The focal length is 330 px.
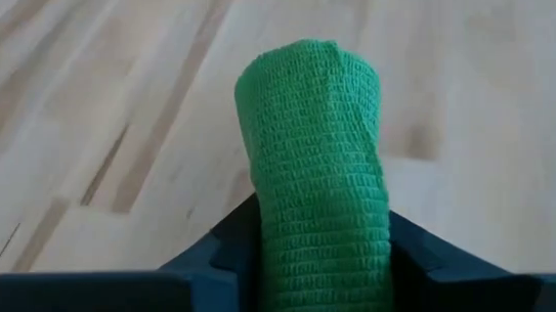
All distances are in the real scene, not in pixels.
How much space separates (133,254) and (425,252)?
121 mm

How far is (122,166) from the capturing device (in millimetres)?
164

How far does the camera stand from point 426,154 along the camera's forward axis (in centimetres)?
14.5

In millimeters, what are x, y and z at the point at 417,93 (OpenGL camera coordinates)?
(68, 31, -160)

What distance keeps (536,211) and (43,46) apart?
288 mm

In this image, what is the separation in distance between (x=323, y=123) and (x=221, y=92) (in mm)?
109

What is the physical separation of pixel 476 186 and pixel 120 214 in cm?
15.6

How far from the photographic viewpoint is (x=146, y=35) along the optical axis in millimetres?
208

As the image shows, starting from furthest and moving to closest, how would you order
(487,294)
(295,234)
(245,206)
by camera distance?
(245,206), (295,234), (487,294)

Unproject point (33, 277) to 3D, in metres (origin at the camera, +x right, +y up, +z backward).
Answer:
(-0.026, -0.013, -0.036)

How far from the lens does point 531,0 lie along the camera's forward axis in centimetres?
17.8

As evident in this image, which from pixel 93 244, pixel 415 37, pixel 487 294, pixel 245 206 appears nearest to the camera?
pixel 487 294

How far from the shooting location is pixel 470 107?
0.15 meters

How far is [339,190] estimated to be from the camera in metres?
0.07

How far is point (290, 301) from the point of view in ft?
0.22

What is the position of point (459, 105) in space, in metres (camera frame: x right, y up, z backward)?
(0.085, 0.024, -0.154)

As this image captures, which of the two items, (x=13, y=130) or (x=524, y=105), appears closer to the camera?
(x=524, y=105)

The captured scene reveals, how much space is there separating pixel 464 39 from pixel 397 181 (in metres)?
0.09

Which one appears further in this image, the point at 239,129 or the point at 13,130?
the point at 13,130

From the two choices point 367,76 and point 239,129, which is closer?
point 367,76

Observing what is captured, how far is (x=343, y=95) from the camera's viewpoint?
0.273ft

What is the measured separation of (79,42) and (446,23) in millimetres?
226

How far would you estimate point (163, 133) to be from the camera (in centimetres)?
17.0
